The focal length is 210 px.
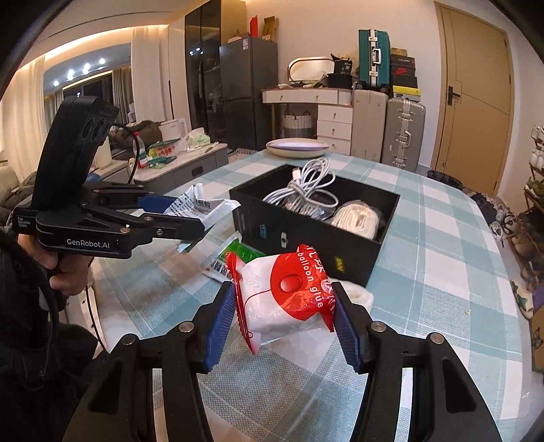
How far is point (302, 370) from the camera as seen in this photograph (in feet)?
0.468

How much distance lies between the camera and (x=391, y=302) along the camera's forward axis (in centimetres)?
19.1

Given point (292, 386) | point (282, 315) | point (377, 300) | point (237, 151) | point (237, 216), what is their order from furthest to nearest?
point (237, 151)
point (237, 216)
point (377, 300)
point (292, 386)
point (282, 315)

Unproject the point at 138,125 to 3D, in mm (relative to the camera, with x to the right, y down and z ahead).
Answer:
(-1539, -1178, 1609)

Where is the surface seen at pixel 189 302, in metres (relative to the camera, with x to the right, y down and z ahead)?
(-0.097, 0.071, 0.196)

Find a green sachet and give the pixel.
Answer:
[243, 251]

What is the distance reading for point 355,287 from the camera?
173mm

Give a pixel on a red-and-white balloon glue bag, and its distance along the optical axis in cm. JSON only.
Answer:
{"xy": [289, 296], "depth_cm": 10.6}

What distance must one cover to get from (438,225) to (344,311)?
33.9 centimetres

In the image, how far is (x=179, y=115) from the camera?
8.725 ft

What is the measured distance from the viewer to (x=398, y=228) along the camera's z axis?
298 mm

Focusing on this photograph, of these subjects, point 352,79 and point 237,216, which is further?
point 352,79

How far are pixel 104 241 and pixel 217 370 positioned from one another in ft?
0.428

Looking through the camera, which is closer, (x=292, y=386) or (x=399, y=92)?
(x=292, y=386)

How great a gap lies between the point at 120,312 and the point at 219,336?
7.47 inches

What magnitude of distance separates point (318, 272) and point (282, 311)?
0.099 ft

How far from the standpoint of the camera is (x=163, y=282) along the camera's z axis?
0.216 meters

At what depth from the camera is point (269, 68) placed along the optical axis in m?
1.877

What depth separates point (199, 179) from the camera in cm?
46.9
